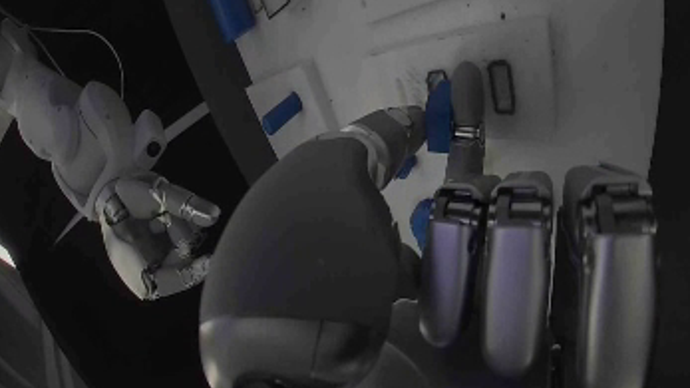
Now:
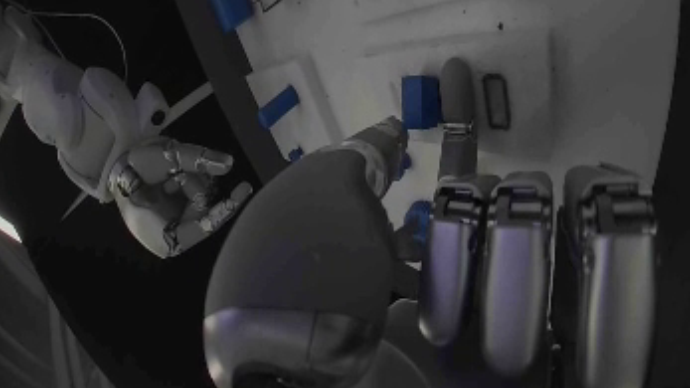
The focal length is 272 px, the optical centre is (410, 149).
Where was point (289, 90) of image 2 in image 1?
[292, 97]
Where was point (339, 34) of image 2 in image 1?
[344, 37]
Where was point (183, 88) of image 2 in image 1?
[179, 108]
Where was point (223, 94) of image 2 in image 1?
[220, 113]
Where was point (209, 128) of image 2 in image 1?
[205, 149]
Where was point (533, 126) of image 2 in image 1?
[537, 108]
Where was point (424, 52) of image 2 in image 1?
[431, 46]
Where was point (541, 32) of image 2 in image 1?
[541, 18]
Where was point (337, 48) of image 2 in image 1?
[342, 51]
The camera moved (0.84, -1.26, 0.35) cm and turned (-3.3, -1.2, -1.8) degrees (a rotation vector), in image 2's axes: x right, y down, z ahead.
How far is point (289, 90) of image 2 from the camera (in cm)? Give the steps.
In image 1: (292, 97)
Lens distortion: too large to triangulate
Depth by eye ~ 22.8 cm
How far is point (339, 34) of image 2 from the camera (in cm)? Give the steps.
In image 1: (344, 37)
Lens distortion: too large to triangulate
Depth by eye ~ 18.0 cm
